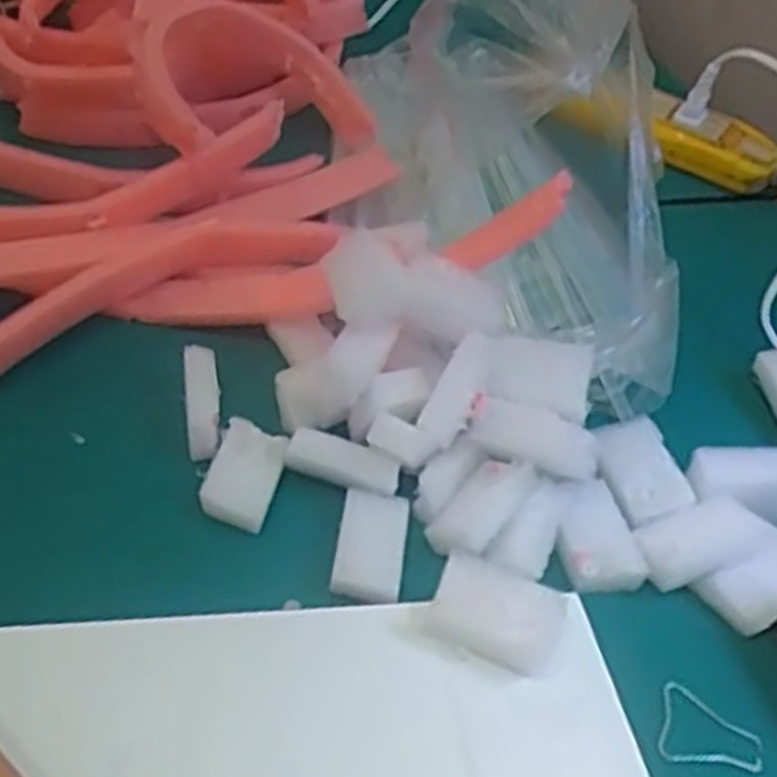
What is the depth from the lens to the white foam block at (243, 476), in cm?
45.0
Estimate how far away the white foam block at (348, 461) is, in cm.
44.8
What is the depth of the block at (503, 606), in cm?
39.6
